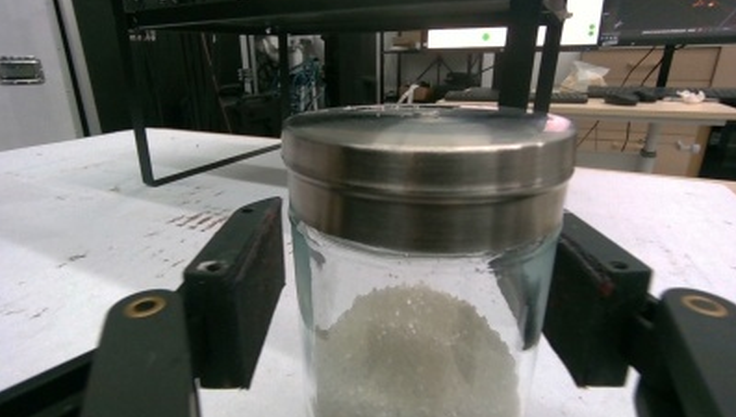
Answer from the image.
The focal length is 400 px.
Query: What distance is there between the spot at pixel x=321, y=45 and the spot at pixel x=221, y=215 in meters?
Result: 2.57 m
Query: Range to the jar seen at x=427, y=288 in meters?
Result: 0.05 m
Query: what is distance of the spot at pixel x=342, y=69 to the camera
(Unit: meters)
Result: 2.50 m
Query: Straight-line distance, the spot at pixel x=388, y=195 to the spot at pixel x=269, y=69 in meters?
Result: 2.88 m
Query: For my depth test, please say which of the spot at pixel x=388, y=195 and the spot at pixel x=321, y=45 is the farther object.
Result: the spot at pixel x=321, y=45
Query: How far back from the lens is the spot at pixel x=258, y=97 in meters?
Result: 2.10 m
